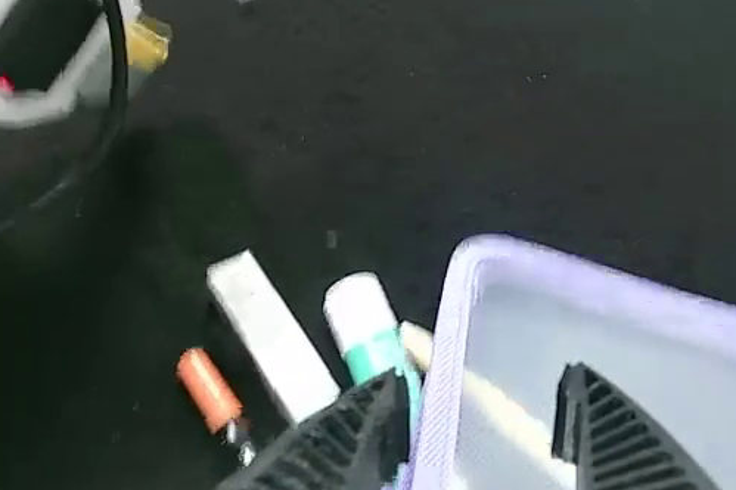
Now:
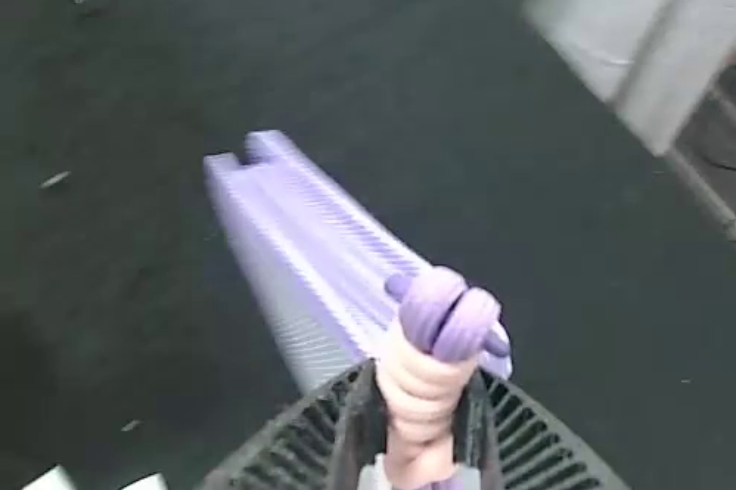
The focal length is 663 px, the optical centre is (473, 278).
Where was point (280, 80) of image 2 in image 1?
out of view
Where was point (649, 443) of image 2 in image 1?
out of view
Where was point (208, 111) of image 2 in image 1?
out of view
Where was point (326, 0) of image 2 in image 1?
out of view
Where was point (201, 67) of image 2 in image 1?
out of view
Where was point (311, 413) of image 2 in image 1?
on the gripper
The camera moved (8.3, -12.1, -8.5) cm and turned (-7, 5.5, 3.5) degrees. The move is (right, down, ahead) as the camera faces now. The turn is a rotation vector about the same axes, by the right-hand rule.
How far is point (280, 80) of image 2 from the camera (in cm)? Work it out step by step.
Same point in image 1: out of view, so can't triangulate
Depth ≈ 39.4 cm
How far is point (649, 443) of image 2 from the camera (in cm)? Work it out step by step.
Same point in image 1: out of view, so can't triangulate
Depth ≈ 39.8 cm
